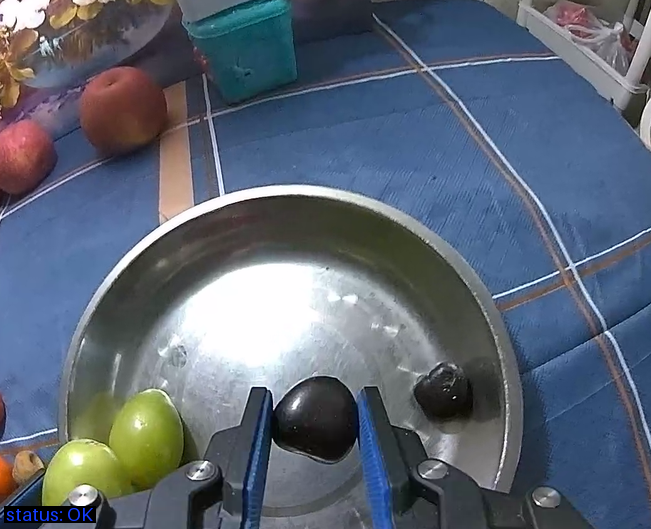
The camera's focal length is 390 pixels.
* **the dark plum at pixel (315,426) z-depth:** 10.7 centimetres
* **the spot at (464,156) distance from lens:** 25.9 centimetres
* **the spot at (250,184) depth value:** 25.4 centimetres
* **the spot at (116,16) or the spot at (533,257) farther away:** The spot at (116,16)
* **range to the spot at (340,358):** 19.9 centimetres
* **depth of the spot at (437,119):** 28.1 centimetres
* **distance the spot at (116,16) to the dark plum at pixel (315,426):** 38.1 centimetres
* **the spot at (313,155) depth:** 26.7 centimetres
